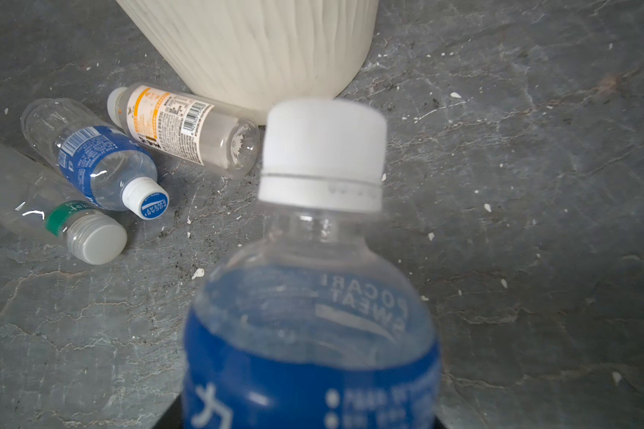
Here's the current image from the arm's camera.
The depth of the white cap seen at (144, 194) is 0.210 m.
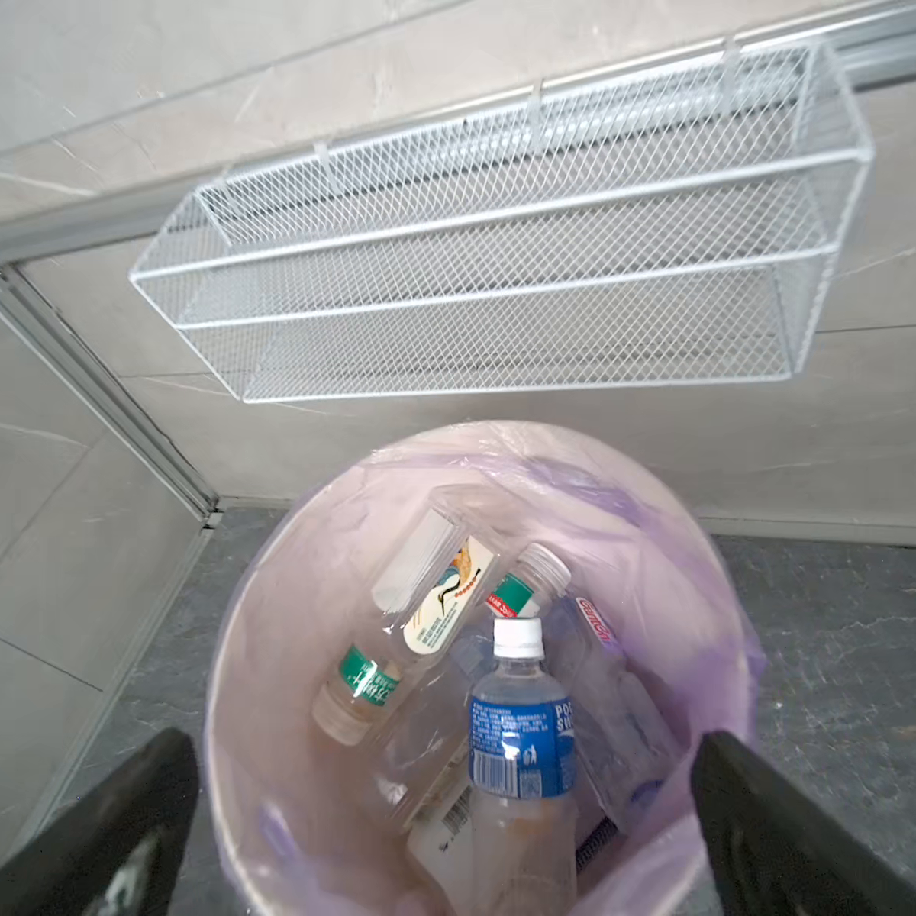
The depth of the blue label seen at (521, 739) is 0.285 m.
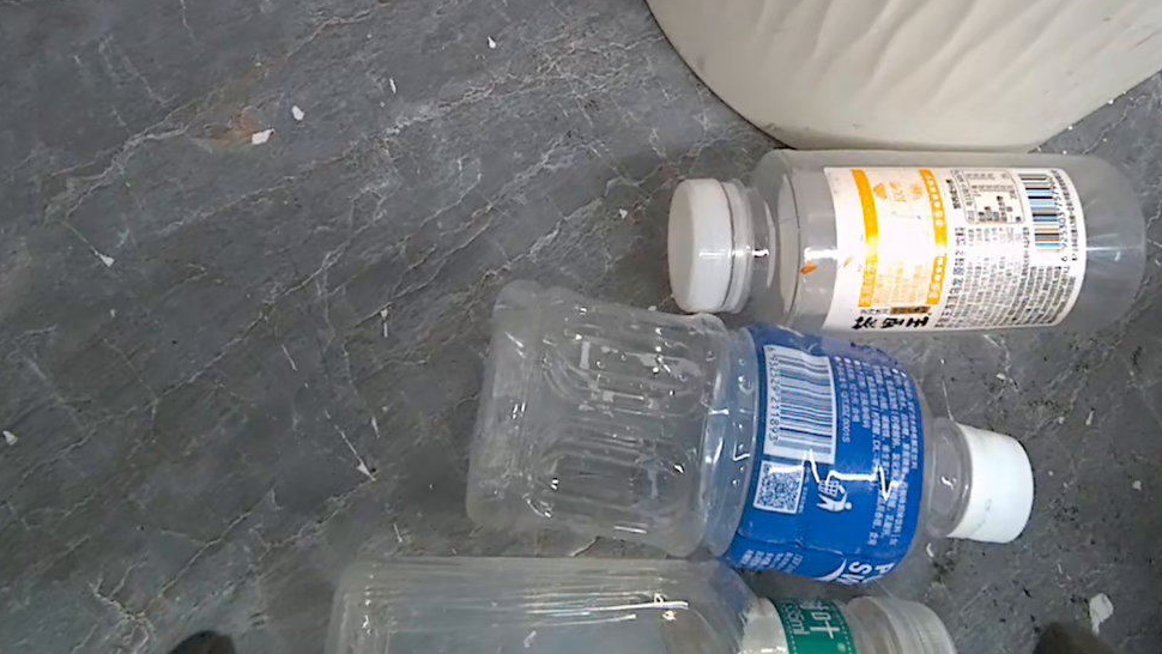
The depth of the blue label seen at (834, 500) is 0.206 m.
